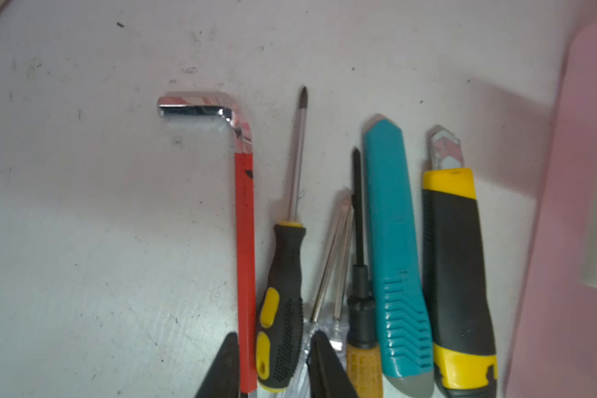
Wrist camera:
Would the teal utility knife @ (396, 246) have to shift left in the image to move horizontally toward the black-and-yellow screwdriver @ (281, 305)?
yes
To pass between the red-sleeved hex key @ (244, 246) and the amber-handled screwdriver @ (362, 364) without going around either, which side of the red-sleeved hex key @ (244, 246) should the fingers skim past, right or left?
right
If objects were handed over in order from the top of the image to the bottom, which of the yellow-black utility knife @ (458, 291) or the amber-handled screwdriver @ (362, 364) would be handed over first?
the yellow-black utility knife
Would a rightward sideways sweep of the gripper, in the camera's view, be the direction that could clip the amber-handled screwdriver @ (362, 364)?
yes
Scanning the image from right to left, is the teal utility knife @ (396, 246) passed before the black-and-yellow screwdriver @ (281, 305)?
yes
